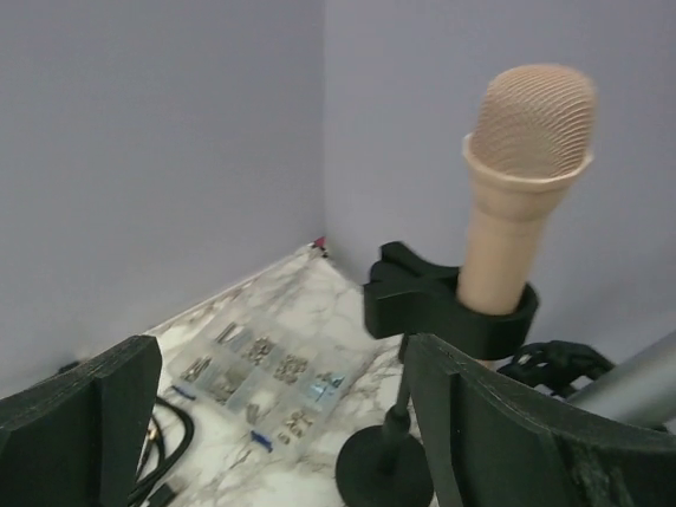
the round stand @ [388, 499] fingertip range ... 41 centimetres.
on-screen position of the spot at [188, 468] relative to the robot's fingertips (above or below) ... Below.
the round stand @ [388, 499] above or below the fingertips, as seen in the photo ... Below.
